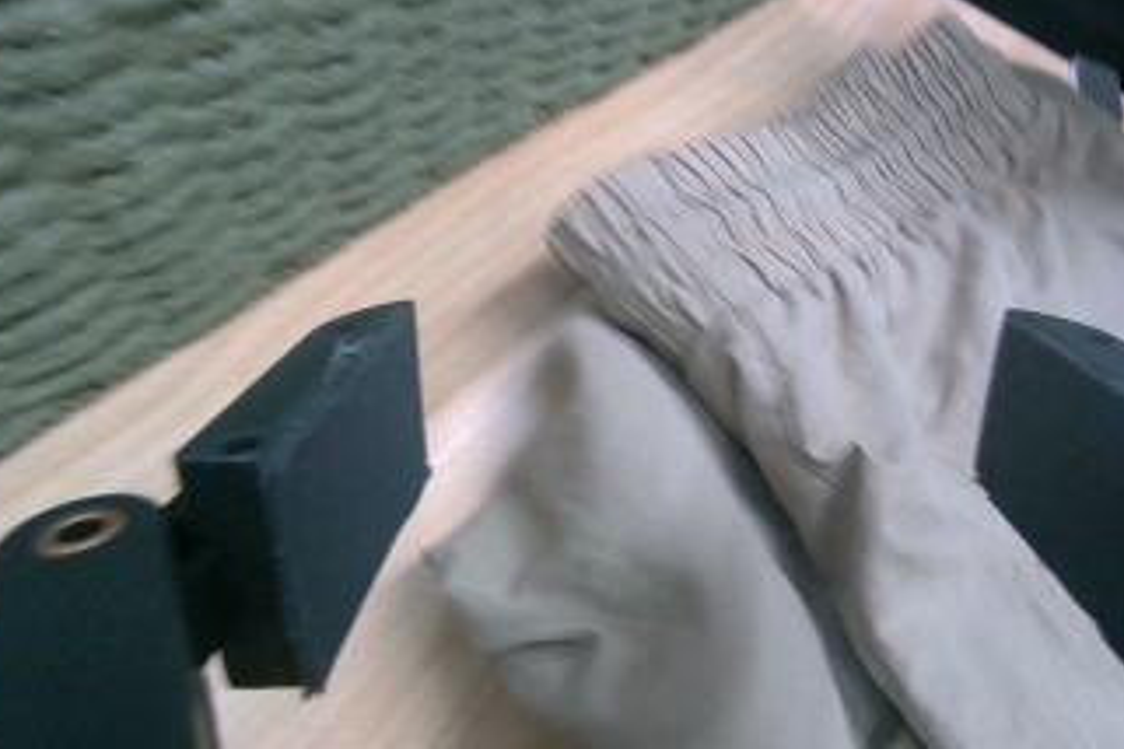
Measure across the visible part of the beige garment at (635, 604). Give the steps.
Physical span: about 5.6 cm
Edge pixels: (516, 696), (755, 512)
Span in pixels = sqrt((755 - 516)^2 + (696 - 512)^2) = 302 px
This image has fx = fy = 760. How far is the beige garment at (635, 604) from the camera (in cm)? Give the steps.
Depth = focal length * physical span / span in pixels = 760 * 5.6 / 302 = 14.1 cm
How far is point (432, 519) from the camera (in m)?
0.171
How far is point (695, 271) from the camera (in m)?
0.166
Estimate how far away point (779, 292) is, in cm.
16.9
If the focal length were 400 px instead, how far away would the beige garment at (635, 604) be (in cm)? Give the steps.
Depth = focal length * physical span / span in pixels = 400 * 5.6 / 302 = 7.4 cm
